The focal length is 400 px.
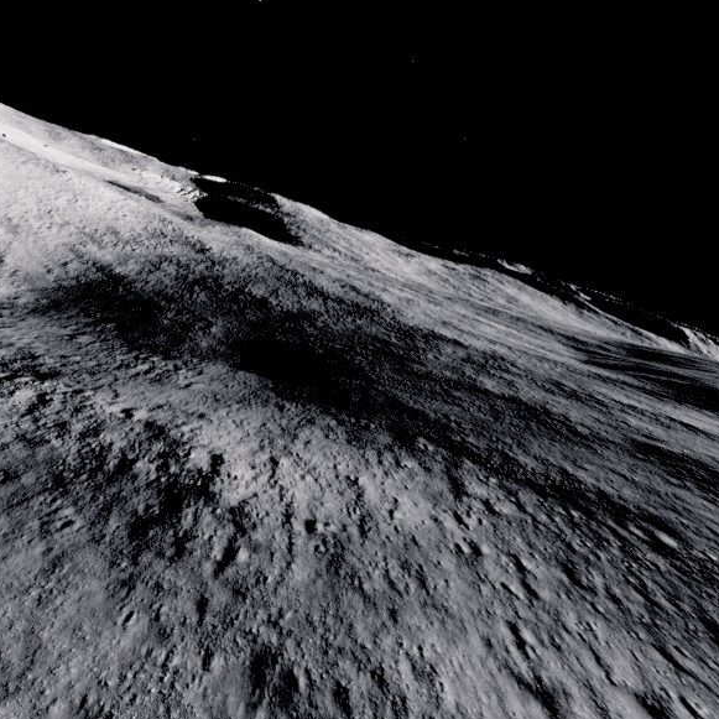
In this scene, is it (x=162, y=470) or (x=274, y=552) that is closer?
(x=274, y=552)

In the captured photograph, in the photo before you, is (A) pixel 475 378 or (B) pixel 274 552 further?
(A) pixel 475 378

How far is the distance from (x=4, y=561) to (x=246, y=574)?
247 inches

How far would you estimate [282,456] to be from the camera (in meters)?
21.0

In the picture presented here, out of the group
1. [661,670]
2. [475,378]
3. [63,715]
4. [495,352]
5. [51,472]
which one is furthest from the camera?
[495,352]

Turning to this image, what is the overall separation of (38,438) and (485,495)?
2138 centimetres

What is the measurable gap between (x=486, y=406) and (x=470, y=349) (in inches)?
1199

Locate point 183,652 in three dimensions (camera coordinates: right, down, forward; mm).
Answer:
(-3987, 6642, 9022)

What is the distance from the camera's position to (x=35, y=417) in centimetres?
1956

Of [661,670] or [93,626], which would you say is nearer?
[93,626]

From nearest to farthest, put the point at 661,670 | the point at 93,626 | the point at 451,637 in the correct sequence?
the point at 93,626
the point at 451,637
the point at 661,670

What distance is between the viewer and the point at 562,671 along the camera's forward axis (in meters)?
11.2

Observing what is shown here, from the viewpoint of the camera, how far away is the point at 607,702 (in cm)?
1058

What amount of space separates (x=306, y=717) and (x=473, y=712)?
3.93 metres

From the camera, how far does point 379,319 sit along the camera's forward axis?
7535 cm

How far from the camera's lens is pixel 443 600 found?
12703 millimetres

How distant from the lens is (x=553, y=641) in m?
12.2

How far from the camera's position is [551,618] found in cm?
1314

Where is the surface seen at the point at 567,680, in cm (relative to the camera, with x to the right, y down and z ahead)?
(554, 856, 1095)

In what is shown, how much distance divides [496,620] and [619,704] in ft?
10.6

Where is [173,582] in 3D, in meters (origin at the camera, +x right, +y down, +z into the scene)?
(-5.13, 6.15, 10.94)

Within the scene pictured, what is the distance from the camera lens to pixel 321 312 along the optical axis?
70721 millimetres

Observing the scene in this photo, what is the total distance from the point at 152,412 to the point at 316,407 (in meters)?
11.5
